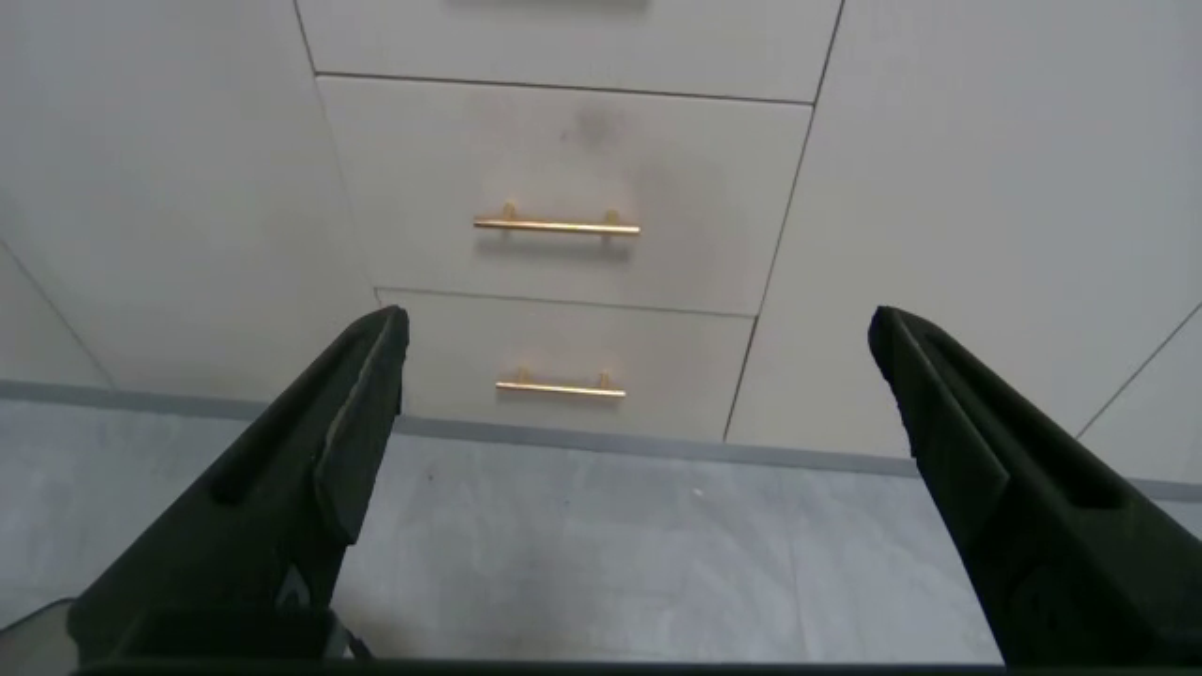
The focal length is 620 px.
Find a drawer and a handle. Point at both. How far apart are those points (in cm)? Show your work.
Drawer: pixel (453, 149), depth: about 53.6 cm
Handle: pixel (611, 228), depth: about 56.6 cm
Gap in the image plane: about 15.3 cm
Depth gap = 56.6 - 53.6 = 3.0 cm
Distance = sqrt(gap in the image plane^2 + depth gap^2) = sqrt(15.3^2 + 3.0^2) = 15.6 cm
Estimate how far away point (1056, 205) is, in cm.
53.5
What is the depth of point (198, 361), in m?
0.775
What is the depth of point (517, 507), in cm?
78.0
